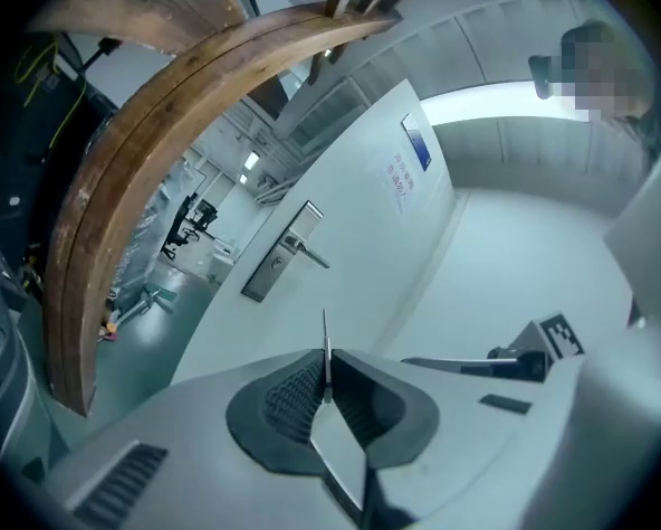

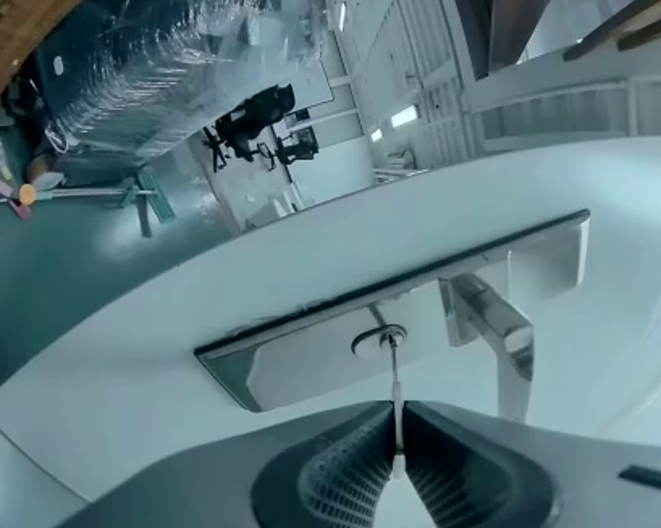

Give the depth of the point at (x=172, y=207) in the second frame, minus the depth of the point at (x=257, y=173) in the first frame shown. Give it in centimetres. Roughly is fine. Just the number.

-228

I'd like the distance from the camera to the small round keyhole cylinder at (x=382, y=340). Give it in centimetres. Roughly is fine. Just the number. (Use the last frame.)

18

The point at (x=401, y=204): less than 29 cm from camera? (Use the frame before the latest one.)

no

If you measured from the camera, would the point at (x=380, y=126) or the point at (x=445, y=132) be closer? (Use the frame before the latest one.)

point at (x=380, y=126)

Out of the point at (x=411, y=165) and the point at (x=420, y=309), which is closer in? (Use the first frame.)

point at (x=411, y=165)

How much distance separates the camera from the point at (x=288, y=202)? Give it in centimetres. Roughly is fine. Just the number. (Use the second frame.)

397

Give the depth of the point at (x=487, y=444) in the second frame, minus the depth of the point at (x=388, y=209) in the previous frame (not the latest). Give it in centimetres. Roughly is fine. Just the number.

-62

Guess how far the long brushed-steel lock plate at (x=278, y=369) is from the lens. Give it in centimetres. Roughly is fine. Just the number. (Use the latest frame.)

19

